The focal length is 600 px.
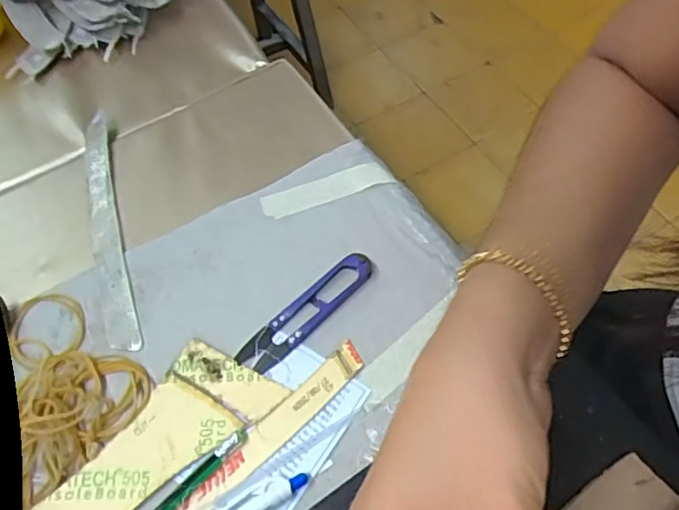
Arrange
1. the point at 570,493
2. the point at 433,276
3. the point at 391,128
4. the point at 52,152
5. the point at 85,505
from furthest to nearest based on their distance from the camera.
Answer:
the point at 391,128, the point at 52,152, the point at 433,276, the point at 85,505, the point at 570,493

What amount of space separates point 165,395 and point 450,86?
130.0 cm

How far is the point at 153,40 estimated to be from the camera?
19.40 inches

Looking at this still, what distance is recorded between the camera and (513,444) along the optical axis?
0.19 metres

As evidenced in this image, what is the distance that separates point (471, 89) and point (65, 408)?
133.0cm

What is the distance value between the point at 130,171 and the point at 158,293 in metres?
0.10

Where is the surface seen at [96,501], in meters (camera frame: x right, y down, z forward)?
(-0.121, 0.123, 0.298)

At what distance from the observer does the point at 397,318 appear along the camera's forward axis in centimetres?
35.1

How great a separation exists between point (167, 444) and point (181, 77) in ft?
0.93

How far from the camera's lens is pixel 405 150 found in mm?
1344

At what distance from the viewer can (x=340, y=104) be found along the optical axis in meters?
1.44

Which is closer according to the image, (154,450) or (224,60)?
(154,450)

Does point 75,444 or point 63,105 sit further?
point 63,105

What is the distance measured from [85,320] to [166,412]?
82 mm

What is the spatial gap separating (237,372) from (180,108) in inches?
8.52

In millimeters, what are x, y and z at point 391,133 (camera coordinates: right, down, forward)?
(121, -280, 1381)

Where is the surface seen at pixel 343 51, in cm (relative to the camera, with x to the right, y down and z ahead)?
(1.0, -52.9, 155.0)

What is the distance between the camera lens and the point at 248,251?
1.241 ft

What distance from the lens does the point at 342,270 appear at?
362 millimetres

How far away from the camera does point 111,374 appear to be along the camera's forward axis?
0.34 meters

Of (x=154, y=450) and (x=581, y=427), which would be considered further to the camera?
(x=154, y=450)

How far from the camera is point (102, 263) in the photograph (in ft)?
1.22

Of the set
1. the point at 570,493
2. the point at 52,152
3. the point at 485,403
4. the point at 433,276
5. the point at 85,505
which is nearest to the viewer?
the point at 485,403
